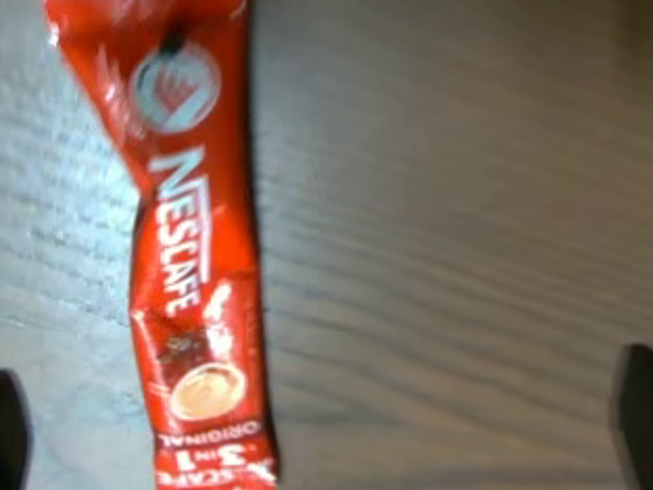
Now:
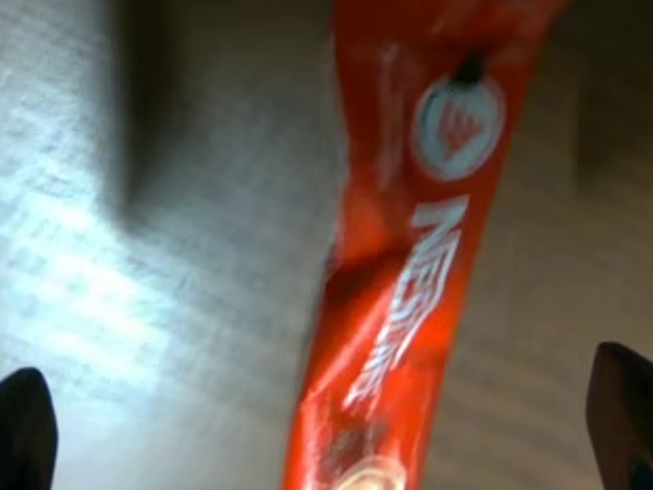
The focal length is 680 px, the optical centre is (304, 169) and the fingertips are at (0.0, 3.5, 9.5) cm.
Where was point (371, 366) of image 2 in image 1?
[174, 281]
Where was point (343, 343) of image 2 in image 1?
[146, 263]
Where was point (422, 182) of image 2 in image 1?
[154, 137]
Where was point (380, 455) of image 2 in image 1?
[218, 353]
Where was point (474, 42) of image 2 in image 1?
[172, 13]
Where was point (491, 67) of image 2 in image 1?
[192, 36]
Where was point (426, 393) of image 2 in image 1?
[247, 300]
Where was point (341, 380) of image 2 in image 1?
[157, 293]
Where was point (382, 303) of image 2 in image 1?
[155, 231]
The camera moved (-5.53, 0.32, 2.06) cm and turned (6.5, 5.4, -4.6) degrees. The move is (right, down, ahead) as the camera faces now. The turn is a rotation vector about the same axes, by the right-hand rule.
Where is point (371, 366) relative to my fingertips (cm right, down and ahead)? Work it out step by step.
Same point in image 1: (174, 281)
Lens distortion: small
Corrected for the turn = (174, 281) rotated by (-6.5, -5.4, 4.6) degrees = (90, 352)
Parallax in x = 90 - 371 = -281 px
Pixels from centre = 90 - 304 = -214 px
Depth = (focal length · move right - pixels from centre · move ahead) / parallax = (680 · (-5.53) - (-214) · 2.06) / (-281) = (-3760.4 - (-440.84)) / (-281) = -3319.56 / (-281) = 11.8 cm
Right of the camera = (x - centre x) · depth / focal length = (371 - 304) · 11.8 / 680 = 1.2 cm
Down from the camera = (y - centre y) · depth / focal length = (366 - 169) · 11.8 / 680 = 3.4 cm
Offset = (right, down, depth) - fingertips = (1.2, 3.4, 11.8) - (0.0, 3.5, 9.5) = (1.2, -0.1, 2.3) cm
Is that point where the fingertips would close? no
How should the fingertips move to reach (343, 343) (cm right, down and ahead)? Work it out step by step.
Same point in image 1: (146, 263)
Lens distortion: small
Corrected for the turn = (146, 263) rotated by (-6.5, -5.4, 4.6) degrees = (62, 331)
Parallax in x = 62 - 343 = -281 px
Pixels from centre = 62 - 304 = -242 px
Depth = (focal length · move right - pixels from centre · move ahead) / parallax = (680 · (-5.53) - (-242) · 2.06) / (-281) = (-3760.4 - (-498.52)) / (-281) = -3261.88 / (-281) = 11.6 cm
Right of the camera = (x - centre x) · depth / focal length = (343 - 304) · 11.6 / 680 = 0.7 cm
Down from the camera = (y - centre y) · depth / focal length = (343 - 169) · 11.6 / 680 = 3.0 cm
Offset = (right, down, depth) - fingertips = (0.7, 3.0, 11.6) - (0.0, 3.5, 9.5) = (0.7, -0.5, 2.1) cm
Is that point where the fingertips would close? no
